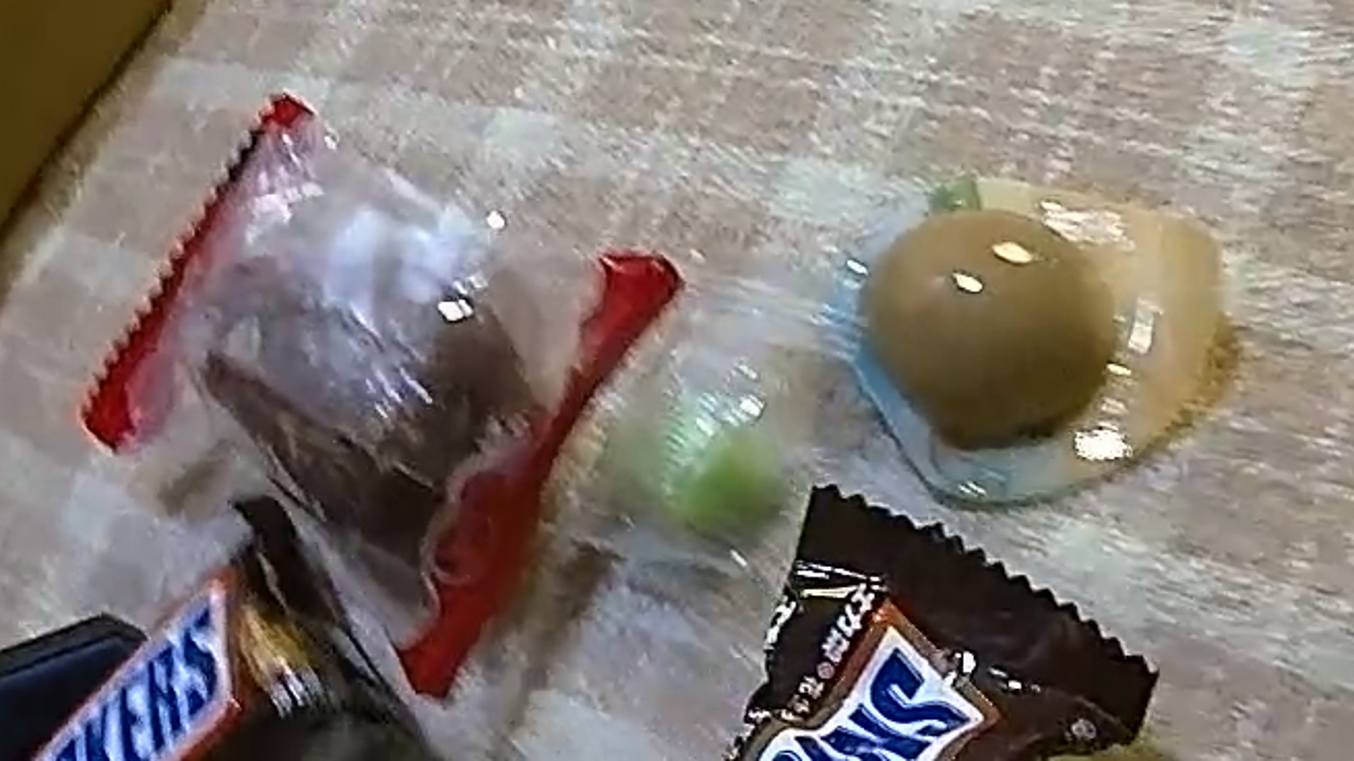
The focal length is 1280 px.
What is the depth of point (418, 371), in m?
0.137
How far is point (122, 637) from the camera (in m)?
0.156
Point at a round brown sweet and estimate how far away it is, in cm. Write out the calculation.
Pixel: (985, 307)
Endpoints: (912, 228), (1070, 414)
Size in pixels = √((1070 - 912)² + (414 - 228)²) = 244 px
Real size ≈ 2.8 cm
Depth = focal length · real size / size in pixels = 1280 · 2.8 / 244 = 14.7 cm
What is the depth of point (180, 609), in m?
0.144
